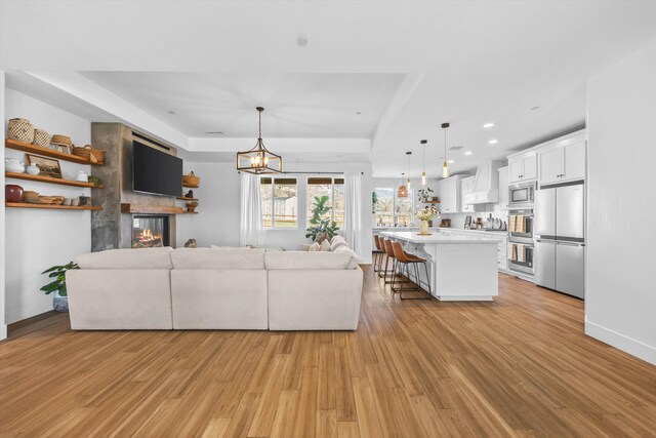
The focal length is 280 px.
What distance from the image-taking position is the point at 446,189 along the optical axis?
8969 millimetres

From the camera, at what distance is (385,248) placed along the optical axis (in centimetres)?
475

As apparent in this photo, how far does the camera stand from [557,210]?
14.5ft

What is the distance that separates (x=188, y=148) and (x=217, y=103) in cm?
217

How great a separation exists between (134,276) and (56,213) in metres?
1.85

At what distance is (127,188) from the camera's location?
432 centimetres

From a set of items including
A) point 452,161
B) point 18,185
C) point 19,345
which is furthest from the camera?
point 452,161

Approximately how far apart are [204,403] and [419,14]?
286cm

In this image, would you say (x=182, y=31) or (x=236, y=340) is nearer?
(x=182, y=31)

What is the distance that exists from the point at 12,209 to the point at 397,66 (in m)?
4.31

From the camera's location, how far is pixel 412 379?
2023mm

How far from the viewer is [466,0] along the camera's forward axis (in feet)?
5.79

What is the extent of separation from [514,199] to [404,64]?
432cm

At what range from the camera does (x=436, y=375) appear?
2.06m

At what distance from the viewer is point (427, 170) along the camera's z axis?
7.95m

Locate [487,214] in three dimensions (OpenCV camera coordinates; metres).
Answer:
(4.11, -0.11, 7.33)

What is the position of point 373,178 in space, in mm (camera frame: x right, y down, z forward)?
(1597, -1399, 9945)

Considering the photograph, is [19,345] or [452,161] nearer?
[19,345]

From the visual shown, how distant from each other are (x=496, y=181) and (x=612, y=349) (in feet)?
15.4

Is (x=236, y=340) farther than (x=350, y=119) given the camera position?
No

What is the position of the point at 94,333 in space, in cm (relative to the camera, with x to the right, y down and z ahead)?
(-233, 115, 284)

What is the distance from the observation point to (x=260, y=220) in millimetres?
7102

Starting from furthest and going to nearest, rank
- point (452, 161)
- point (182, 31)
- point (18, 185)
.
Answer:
point (452, 161)
point (18, 185)
point (182, 31)
